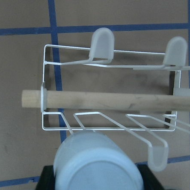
Robot, how far are your fingertips from the cup at (x=98, y=171)?
(A) 1.0cm (B) 3.8cm (C) 7.3cm (D) 2.0cm
-> (B)
